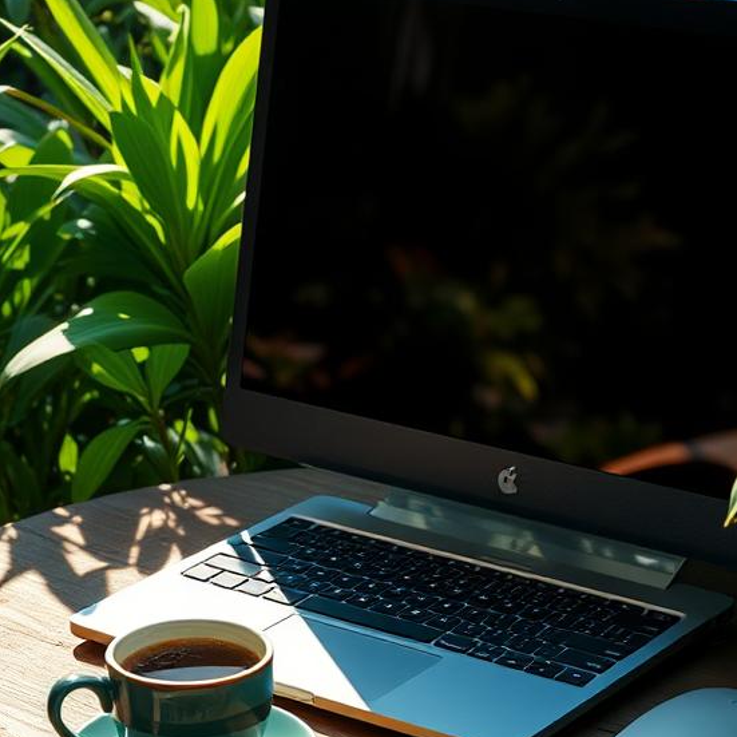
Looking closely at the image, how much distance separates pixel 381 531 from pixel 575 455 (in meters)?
0.19

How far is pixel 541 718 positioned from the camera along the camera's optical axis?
1.14m

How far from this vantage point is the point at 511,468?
137cm

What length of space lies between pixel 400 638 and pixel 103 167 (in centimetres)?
63

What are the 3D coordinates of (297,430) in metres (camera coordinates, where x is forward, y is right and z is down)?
(1.48, -0.06, 0.05)

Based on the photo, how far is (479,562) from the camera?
54.2 inches

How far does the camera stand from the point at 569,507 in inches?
52.8

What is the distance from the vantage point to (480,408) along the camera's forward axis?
1.38 m

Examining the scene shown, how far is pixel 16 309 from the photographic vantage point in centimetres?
192

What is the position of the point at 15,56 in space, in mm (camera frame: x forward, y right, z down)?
(3855, -757, -668)

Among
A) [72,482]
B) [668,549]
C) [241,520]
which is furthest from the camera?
[72,482]

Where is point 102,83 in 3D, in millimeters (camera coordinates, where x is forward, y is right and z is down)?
(1920, -285, -305)

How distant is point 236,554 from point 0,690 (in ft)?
0.79

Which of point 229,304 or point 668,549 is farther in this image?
point 229,304

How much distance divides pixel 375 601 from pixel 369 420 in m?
0.18

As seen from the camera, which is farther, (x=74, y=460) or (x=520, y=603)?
(x=74, y=460)

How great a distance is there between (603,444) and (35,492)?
844mm

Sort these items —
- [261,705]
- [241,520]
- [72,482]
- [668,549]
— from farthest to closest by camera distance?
1. [72,482]
2. [241,520]
3. [668,549]
4. [261,705]

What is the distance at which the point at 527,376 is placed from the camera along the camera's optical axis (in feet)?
4.44

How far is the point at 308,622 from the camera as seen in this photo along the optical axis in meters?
1.29

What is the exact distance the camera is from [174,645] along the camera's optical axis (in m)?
1.13

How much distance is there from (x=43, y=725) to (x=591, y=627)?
1.28 feet

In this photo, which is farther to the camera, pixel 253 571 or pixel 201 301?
pixel 201 301
